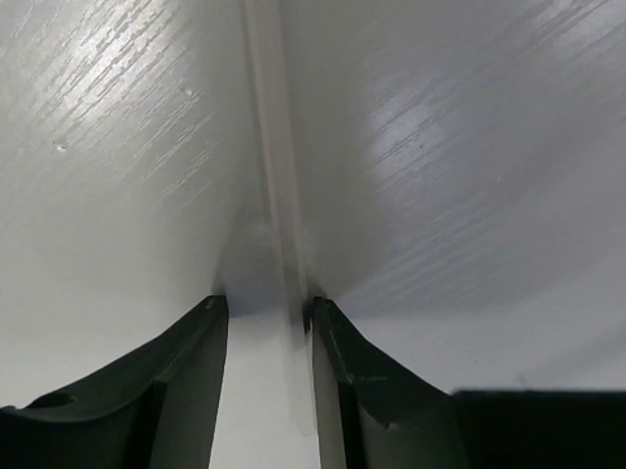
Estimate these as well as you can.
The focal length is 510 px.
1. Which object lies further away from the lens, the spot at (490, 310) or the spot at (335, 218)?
the spot at (490, 310)
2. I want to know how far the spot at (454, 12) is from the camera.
9.8 centimeters
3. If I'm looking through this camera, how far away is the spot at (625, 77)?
10.7 centimeters
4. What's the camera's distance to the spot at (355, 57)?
10.2 centimeters
